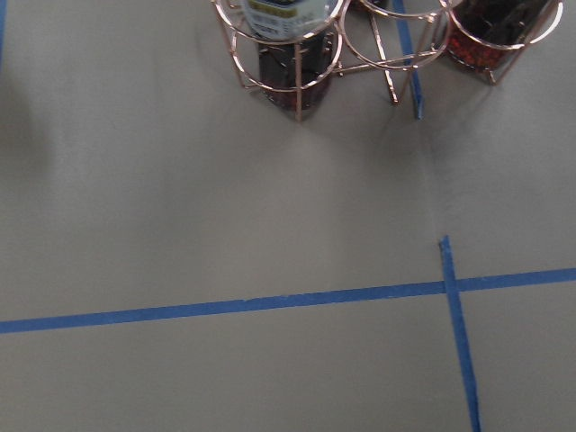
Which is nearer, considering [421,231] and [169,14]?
[421,231]

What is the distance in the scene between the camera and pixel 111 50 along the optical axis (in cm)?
41.2

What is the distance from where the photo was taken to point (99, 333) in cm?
34.7

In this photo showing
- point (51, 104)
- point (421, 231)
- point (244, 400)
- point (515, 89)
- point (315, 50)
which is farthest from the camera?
point (51, 104)

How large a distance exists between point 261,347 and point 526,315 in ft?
0.685

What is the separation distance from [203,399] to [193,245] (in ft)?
0.406

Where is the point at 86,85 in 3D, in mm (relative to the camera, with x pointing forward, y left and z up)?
(404, 195, 128)

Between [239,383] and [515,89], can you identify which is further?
[515,89]

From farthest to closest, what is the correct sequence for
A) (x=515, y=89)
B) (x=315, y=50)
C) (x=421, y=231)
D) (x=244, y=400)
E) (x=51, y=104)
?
(x=51, y=104), (x=515, y=89), (x=421, y=231), (x=244, y=400), (x=315, y=50)

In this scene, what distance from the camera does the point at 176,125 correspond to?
1.269 feet

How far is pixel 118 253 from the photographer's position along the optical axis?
0.362 m

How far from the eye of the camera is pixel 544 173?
351 mm

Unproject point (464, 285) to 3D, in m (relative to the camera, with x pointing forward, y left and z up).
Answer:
(0.334, -0.141, -0.054)

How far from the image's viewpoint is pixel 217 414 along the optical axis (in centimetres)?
32.5

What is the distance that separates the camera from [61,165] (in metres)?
0.386

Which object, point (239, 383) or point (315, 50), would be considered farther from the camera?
point (239, 383)

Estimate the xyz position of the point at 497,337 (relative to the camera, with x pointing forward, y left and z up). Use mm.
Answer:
(323, -161, -92)

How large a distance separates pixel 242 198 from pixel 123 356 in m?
0.163

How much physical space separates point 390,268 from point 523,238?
0.363ft

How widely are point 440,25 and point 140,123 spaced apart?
288mm

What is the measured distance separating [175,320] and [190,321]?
0.042 feet

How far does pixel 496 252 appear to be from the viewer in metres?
0.339

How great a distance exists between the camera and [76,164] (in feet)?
1.262
